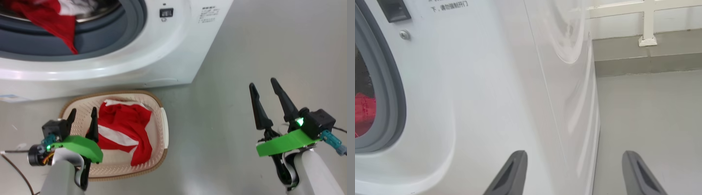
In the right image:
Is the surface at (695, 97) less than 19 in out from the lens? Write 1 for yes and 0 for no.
0
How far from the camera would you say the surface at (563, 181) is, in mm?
Roughly 291 mm from the viewpoint.
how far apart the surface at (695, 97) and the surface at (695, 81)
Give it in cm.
Looks like 11.0 cm.
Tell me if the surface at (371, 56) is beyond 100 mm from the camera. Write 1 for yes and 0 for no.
1
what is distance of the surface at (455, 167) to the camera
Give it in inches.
Maybe 11.2 in.
